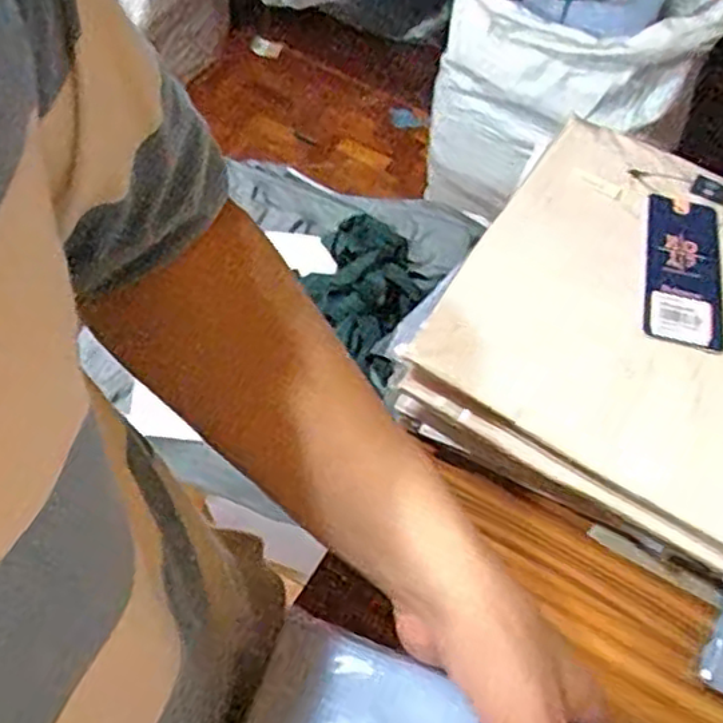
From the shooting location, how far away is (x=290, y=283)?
1.268ft

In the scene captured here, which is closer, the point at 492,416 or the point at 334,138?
the point at 492,416

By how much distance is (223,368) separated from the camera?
368 mm

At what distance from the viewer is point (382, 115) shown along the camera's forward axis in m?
1.800

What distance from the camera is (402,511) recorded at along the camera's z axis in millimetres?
348

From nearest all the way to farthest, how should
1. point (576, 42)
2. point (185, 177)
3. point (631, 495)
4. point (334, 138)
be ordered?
point (185, 177) → point (631, 495) → point (576, 42) → point (334, 138)

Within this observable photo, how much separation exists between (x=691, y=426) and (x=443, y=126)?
43.59 inches

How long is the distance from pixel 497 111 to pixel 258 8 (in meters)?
0.821

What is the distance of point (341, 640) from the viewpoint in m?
0.382

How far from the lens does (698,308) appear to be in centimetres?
46.5

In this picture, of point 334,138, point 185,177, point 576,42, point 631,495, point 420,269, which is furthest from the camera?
point 334,138

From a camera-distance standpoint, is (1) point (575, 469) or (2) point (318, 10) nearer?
(1) point (575, 469)

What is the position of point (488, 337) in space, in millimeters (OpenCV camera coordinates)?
(75, -14, 468)

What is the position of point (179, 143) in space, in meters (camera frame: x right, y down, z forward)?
(-0.078, -0.094, 0.339)

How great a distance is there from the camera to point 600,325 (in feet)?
1.527

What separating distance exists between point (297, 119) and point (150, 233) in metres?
1.575

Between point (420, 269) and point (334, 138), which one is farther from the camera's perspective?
point (334, 138)

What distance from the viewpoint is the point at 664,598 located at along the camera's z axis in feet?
1.600

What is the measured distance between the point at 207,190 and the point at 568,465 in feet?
0.817

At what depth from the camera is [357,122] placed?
180.9cm

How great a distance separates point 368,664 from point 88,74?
27.9 centimetres

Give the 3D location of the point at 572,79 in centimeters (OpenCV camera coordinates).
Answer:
(32.6, -43.7, 121.1)

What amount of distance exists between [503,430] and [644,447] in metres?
0.079
